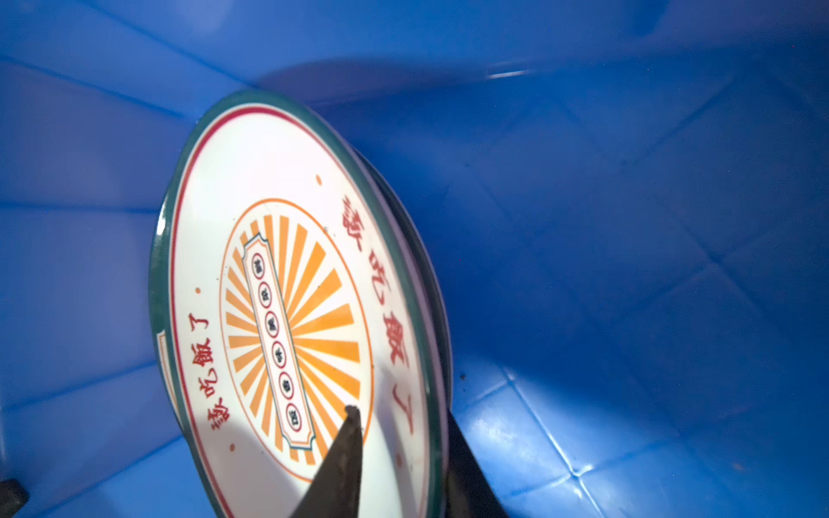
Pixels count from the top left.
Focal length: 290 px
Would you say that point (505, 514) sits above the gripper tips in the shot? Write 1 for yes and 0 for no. 0
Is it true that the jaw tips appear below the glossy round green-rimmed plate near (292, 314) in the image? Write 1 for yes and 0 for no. 1
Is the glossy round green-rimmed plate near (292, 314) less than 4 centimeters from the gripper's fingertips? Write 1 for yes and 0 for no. 0
